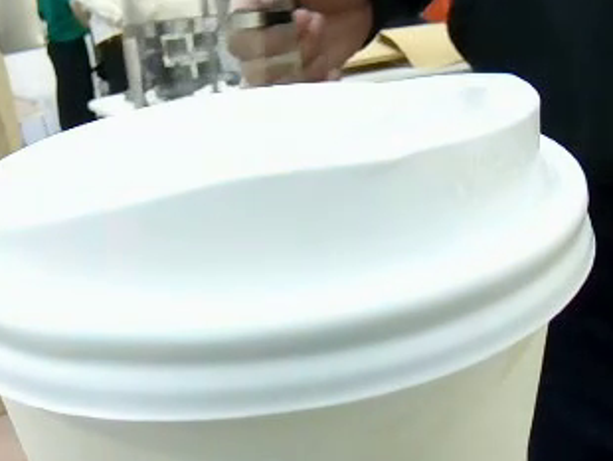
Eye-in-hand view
the depth at pixel (319, 268) (centimetres)? Format: JSON
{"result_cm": 6.2}
If I'm looking through this camera, how far away is pixel (246, 390) (centimetres)? Format: JSON
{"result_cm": 6.1}
Distance of pixel (283, 250) from the lens (centimetres)? Format: JSON
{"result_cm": 6.2}
Pixel (232, 266): less than 10 cm from camera? Format: JSON
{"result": true}
Based on this photo, what's the distance between pixel (232, 266) and pixel (319, 268) (centimetres)? Format: JSON
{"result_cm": 0.7}
Distance, pixel (283, 250) to pixel (246, 390) (centimetres)? Format: JSON
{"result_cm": 1.2}
